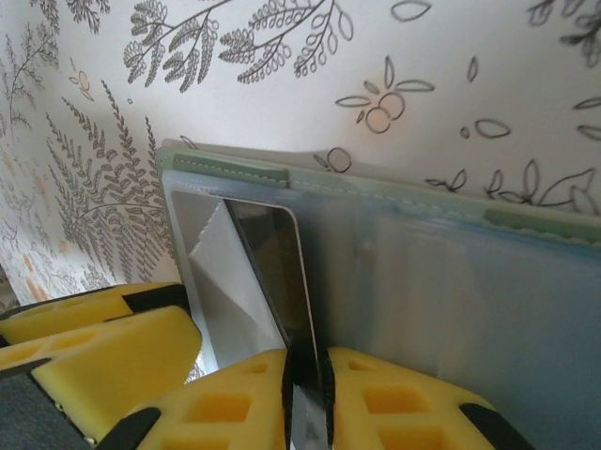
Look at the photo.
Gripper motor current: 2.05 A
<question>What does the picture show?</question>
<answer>Yellow and black gripper fingers hold a dark, flat card-like item at a clear-pocketed holder with green edging, on a white surface printed with plants and berries.</answer>
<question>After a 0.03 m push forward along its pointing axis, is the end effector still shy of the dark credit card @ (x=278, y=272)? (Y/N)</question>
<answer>N</answer>
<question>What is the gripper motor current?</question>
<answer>The gripper motor current is 2.05 A.</answer>
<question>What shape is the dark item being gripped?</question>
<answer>It looks like a flat rectangle with rounded corners.</answer>
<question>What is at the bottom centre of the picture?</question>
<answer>It is a pair of yellow and black gripper fingers.</answer>
